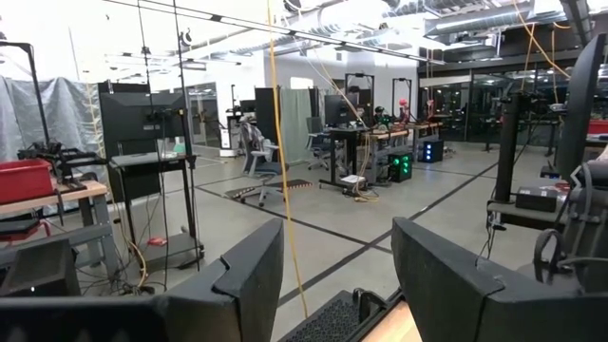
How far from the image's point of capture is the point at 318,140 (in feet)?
21.746

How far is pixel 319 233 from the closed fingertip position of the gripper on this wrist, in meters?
3.449

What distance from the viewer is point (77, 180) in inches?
98.05

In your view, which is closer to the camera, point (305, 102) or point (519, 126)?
point (519, 126)

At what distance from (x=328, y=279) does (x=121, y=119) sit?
2.160 m

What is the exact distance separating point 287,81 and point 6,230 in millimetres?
4936

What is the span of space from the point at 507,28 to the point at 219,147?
244.30 inches

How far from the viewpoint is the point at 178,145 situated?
2.727 m

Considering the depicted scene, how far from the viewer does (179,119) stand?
8.560 ft

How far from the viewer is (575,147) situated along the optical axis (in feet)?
3.231

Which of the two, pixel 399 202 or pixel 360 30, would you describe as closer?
pixel 399 202

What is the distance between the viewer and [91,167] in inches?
102.95

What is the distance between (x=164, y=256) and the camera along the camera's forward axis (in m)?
2.718

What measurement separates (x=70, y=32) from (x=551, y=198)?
5.253 m

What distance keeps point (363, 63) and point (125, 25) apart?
4.336 m

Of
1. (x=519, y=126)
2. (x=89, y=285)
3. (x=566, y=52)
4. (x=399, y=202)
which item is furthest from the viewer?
(x=566, y=52)

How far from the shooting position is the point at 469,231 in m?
3.422

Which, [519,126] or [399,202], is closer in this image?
[519,126]

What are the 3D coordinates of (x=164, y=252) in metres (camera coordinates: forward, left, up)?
(2.771, 1.285, -0.710)

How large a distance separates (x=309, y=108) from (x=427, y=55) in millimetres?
2733

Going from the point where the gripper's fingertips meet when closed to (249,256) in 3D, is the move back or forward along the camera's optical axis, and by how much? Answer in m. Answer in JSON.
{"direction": "back", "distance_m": 0.034}

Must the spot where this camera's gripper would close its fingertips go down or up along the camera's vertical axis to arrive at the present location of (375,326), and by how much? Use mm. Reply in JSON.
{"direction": "down", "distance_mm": 346}

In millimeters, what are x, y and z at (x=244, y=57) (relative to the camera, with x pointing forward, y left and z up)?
(6187, 1251, 2353)

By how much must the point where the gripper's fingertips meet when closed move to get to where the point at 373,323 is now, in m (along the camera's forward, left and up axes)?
(0.617, -0.150, -0.337)

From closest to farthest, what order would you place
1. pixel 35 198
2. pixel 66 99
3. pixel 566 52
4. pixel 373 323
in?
1. pixel 373 323
2. pixel 35 198
3. pixel 66 99
4. pixel 566 52

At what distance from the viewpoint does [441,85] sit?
6436mm

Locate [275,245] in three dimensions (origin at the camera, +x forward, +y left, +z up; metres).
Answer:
(0.089, 0.009, -0.021)
